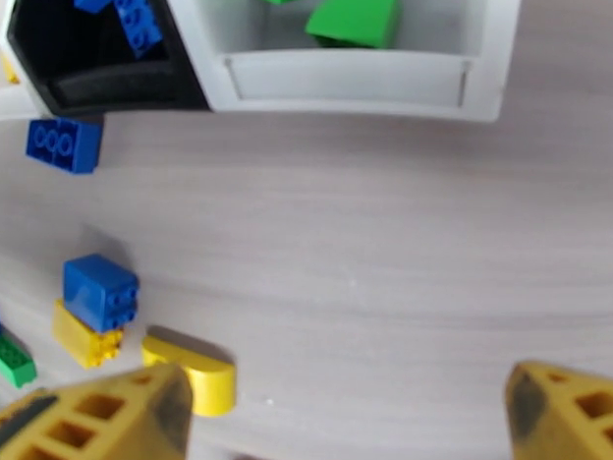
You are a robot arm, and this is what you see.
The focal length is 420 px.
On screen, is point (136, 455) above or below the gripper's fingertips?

below

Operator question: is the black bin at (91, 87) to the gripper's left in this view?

yes

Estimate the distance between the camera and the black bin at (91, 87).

17.4 centimetres

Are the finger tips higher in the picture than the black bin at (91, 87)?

no

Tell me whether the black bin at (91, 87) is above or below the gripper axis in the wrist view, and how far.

up 5.0 centimetres

